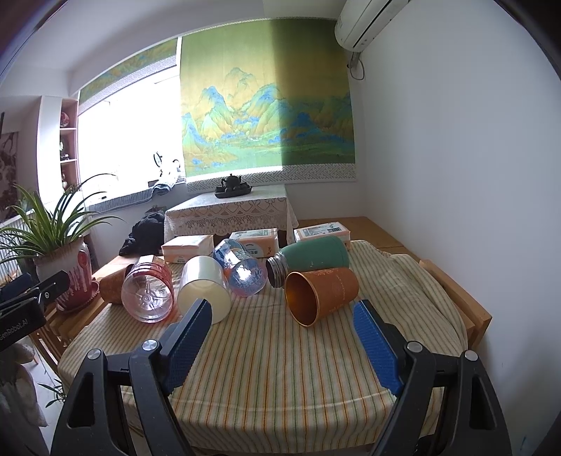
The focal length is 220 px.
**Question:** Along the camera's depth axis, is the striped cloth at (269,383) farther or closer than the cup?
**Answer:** closer

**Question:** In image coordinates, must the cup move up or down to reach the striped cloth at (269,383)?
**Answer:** down

